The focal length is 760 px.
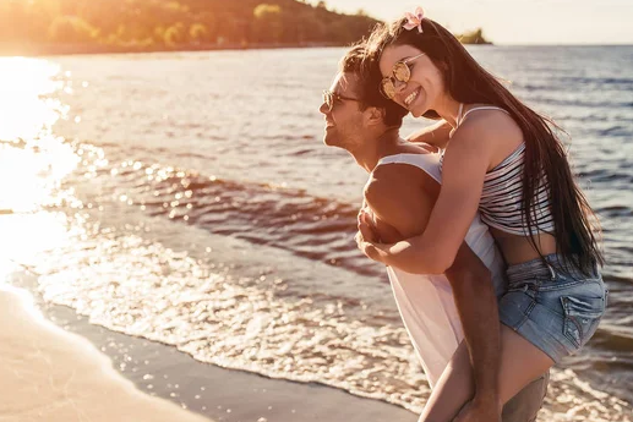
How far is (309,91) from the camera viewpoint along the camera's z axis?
39.1 metres

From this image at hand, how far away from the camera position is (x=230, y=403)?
205 inches

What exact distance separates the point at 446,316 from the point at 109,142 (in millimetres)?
17567

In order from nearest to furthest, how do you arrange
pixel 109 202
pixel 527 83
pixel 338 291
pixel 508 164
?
pixel 508 164 < pixel 338 291 < pixel 109 202 < pixel 527 83

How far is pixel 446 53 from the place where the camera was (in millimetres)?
2880

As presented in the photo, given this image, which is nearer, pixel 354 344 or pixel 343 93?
pixel 343 93

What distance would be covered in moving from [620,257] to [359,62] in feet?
24.4

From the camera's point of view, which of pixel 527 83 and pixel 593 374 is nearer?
pixel 593 374

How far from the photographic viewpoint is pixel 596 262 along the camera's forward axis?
3102mm

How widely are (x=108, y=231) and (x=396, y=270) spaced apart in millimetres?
7775

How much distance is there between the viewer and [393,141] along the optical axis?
315 centimetres

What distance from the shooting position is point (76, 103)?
31.4 meters

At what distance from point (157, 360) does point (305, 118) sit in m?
21.3

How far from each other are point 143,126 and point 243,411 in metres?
19.2

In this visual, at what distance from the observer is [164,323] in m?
6.74

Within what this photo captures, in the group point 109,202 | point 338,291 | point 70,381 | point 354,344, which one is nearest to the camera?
point 70,381

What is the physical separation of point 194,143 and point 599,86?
30859mm

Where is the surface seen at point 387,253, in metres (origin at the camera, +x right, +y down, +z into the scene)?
(0.27, 0.16, 2.88)

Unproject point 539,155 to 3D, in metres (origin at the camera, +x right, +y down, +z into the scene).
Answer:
(0.83, -0.21, 2.84)

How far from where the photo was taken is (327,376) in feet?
19.1

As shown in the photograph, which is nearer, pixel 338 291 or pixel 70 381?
pixel 70 381

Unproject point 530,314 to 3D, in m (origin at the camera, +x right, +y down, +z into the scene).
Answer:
(0.80, 0.39, 2.86)

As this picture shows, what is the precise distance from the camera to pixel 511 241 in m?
2.99
